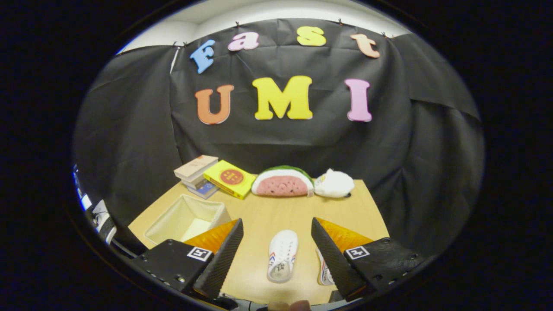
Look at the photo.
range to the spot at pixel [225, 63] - 701 millimetres
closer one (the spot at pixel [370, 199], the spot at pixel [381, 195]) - The spot at pixel [370, 199]
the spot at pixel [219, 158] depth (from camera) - 976 millimetres
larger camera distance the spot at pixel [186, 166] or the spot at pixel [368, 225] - The spot at pixel [186, 166]
